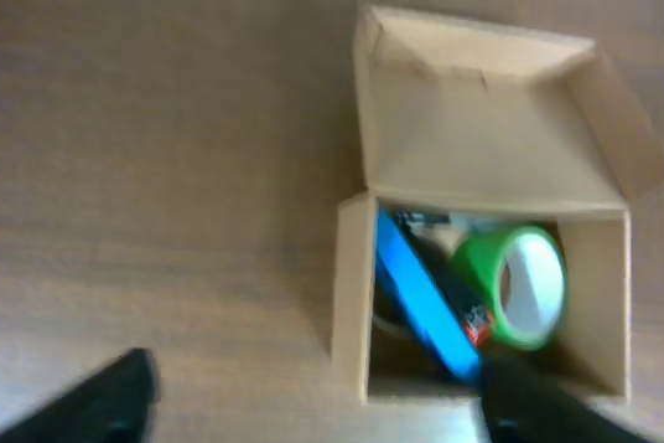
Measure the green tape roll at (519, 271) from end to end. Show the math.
Physical span ~ 9.6 cm
Edges: (490, 232), (550, 333)
Apparent span = sqrt((550 - 490)**2 + (333 - 232)**2) = 117 px
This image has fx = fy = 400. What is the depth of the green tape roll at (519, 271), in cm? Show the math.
Distance from the camera = focal length * physical span / apparent span = 400 * 9.6 / 117 = 32.8 cm
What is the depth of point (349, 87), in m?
0.36
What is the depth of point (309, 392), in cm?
34.6
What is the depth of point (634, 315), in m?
0.39
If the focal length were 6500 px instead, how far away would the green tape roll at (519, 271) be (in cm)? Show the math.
Distance from the camera = focal length * physical span / apparent span = 6500 * 9.6 / 117 = 533.3 cm
